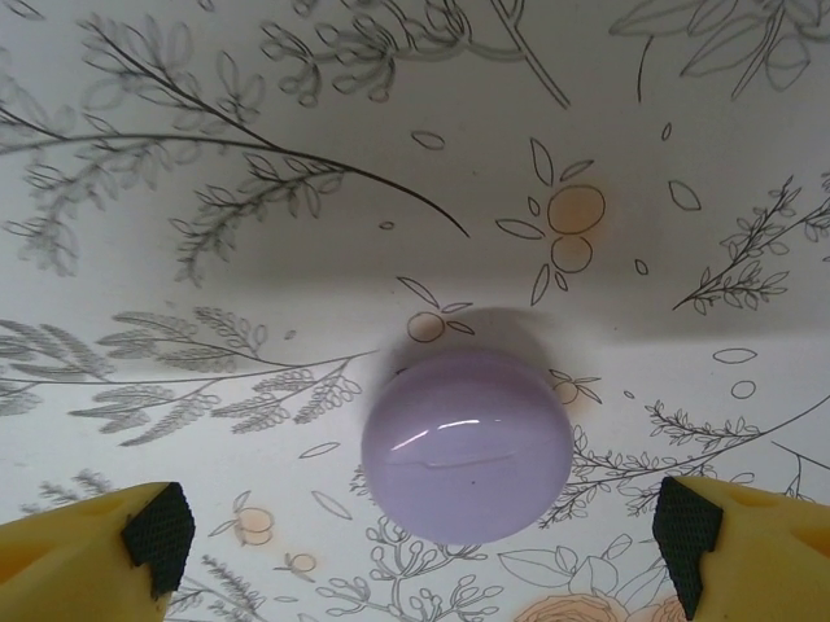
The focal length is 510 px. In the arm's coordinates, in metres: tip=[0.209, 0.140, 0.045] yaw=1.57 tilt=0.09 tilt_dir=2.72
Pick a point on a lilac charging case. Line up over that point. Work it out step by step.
Lilac charging case: pixel (468, 439)
Where the gripper would land: (420, 444)
Offset right in the image ~ 0.010 m
Offset up in the image ~ 0.001 m
Image right, in the arm's axes = (cos(yaw), sin(yaw)) = (cos(1.57), sin(1.57)) = (0.001, 1.000)
Image up, in the arm's axes = (-sin(yaw), cos(yaw)) = (-1.000, 0.001)
Move = offset right * image right + offset up * image up = 0.010 * (0.001, 1.000) + 0.001 * (-1.000, 0.001) = (-0.001, 0.010) m
Goal = tip + move = (0.209, 0.140) + (-0.001, 0.010) = (0.208, 0.150) m
Distance to move = sqrt((-0.001)**2 + 0.010**2) = 0.010 m
Lined up before the move (within 0.02 m)? 0.010 < 0.02, so yes
